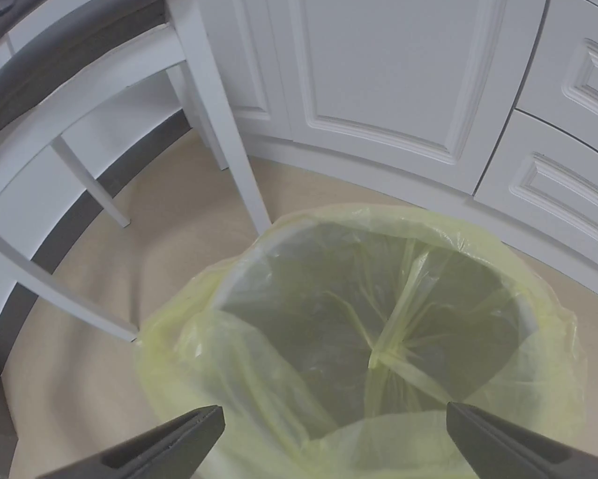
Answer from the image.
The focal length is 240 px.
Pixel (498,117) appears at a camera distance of 26.8 centimeters.
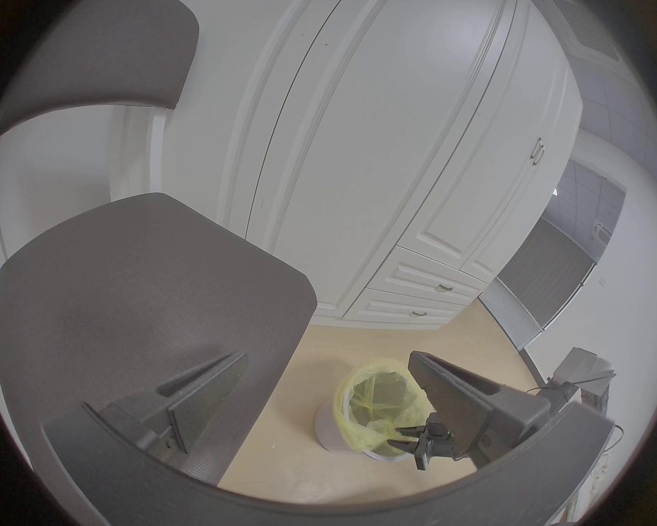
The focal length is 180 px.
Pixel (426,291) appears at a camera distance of 69.8 centimeters.
